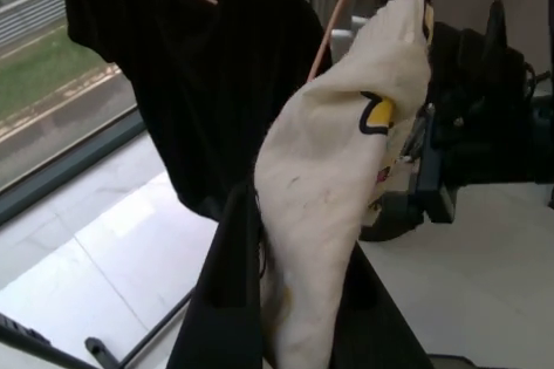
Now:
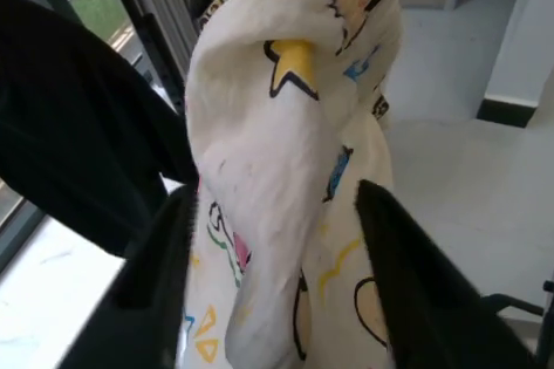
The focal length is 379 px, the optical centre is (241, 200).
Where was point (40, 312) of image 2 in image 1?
[84, 233]
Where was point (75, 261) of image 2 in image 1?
[128, 200]
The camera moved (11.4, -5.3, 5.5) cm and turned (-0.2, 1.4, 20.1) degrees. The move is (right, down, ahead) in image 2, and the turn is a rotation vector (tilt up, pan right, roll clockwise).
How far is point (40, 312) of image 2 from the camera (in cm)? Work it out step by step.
Same point in image 1: (84, 233)
Lens distortion: small
Corrected for the turn = (84, 233) rotated by (0.2, -1.4, -20.1) degrees = (94, 286)
Disparity in x = 94 - 40 = 54 px
Pixels from centre = 94 - 241 = -147 px
Depth = (focal length * move right - pixels from centre * move ahead) / disparity = (379 * 11.4 - (-147) * 5.5) / 54 = (4320.6 - (-808.5)) / 54 = 5129.1 / 54 = 95.0 cm
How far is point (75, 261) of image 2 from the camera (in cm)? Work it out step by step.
Same point in image 1: (128, 200)
Lens distortion: small
Corrected for the turn = (128, 200) rotated by (0.2, -1.4, -20.1) degrees = (125, 239)
Disparity in x = 125 - 75 = 50 px
Pixels from centre = 125 - 241 = -116 px
Depth = (focal length * move right - pixels from centre * move ahead) / disparity = (379 * 11.4 - (-116) * 5.5) / 50 = (4320.6 - (-638)) / 50 = 4958.6 / 50 = 99.2 cm
